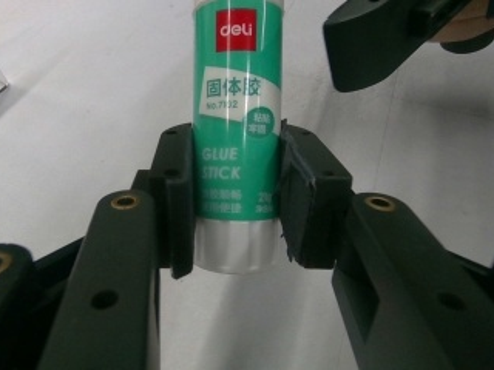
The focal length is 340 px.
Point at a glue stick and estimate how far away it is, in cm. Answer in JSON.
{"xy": [236, 65], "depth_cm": 7.9}
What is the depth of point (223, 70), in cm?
8.0
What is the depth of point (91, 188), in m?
0.183
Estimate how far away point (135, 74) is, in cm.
24.0
